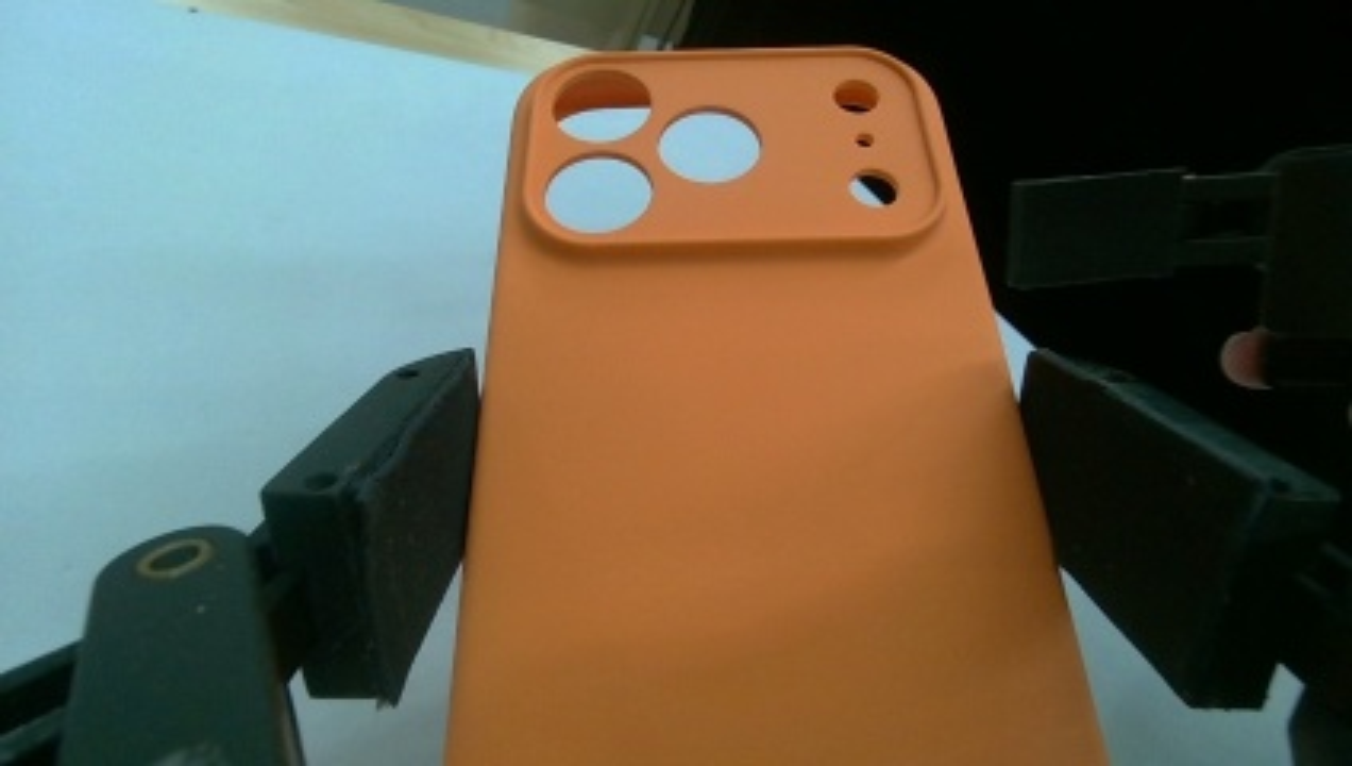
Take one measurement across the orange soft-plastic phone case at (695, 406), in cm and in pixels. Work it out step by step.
Actual size ≈ 6.5 cm
Endpoints: (486, 406), (1015, 406)
Apparent size = 1015 − 486 = 529 px
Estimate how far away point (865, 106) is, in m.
0.108
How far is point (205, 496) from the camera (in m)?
0.149
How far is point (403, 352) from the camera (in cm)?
20.1
